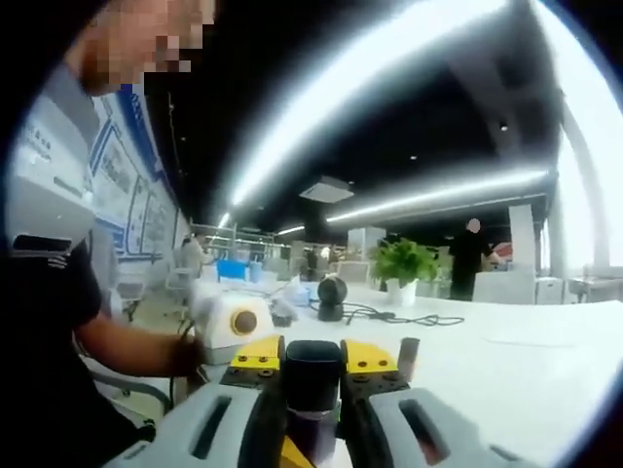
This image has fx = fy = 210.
Input: I'd like the distance from the camera to the spot at pixel (241, 119). [m] Round it.
Output: Roughly 2.3 m.
Input: Using depth, how far is the spot at pixel (405, 159) from the spot at pixel (241, 119)? [m] Round it.
Output: Roughly 2.5 m.
Input: Need to know if the spot at pixel (418, 116) is further from the camera than the spot at pixel (187, 232). Return a boolean.
Output: False
Input: Which is the closer of the two, the spot at pixel (485, 170) or the spot at pixel (320, 71)?
Output: The spot at pixel (320, 71).
Input: Give the depth of the spot at pixel (405, 159) relative to the camera. [m] Round it.
Output: Roughly 3.0 m.
